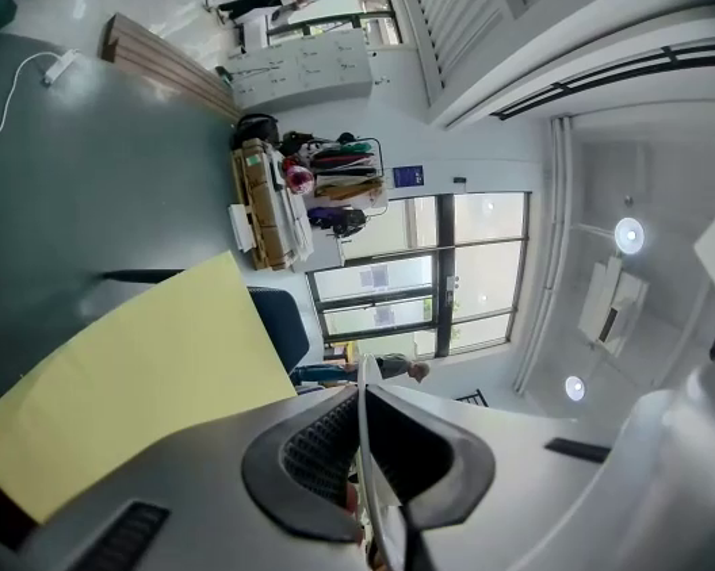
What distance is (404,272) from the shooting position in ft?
12.107

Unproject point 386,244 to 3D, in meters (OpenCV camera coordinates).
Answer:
(0.500, -0.712, 3.466)

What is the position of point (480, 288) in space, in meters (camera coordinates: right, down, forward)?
(2.523, 0.068, 3.867)

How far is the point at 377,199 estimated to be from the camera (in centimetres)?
260.6

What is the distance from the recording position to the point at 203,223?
1231 mm

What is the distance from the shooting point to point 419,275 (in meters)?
3.721

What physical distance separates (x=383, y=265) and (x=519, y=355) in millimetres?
4300

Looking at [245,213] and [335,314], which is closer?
[245,213]

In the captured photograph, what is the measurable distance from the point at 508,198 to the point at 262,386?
4.501 meters

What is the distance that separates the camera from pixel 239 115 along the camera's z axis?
5.688 feet

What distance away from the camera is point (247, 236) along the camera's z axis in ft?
5.675

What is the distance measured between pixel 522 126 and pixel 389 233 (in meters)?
3.053

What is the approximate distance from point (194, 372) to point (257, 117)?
2.361 metres

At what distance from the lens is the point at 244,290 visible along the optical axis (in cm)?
54.4

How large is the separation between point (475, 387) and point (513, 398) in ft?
3.731

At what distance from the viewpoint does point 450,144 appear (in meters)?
2.581

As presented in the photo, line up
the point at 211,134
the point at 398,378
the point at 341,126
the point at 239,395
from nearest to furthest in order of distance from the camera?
1. the point at 239,395
2. the point at 211,134
3. the point at 341,126
4. the point at 398,378

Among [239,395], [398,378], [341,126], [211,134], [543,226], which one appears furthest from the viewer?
[398,378]

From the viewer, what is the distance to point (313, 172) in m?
2.254

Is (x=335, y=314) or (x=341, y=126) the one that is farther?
(x=335, y=314)

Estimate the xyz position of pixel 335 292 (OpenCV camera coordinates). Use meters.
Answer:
(-0.416, 0.139, 3.790)

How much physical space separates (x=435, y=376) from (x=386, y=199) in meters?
3.947
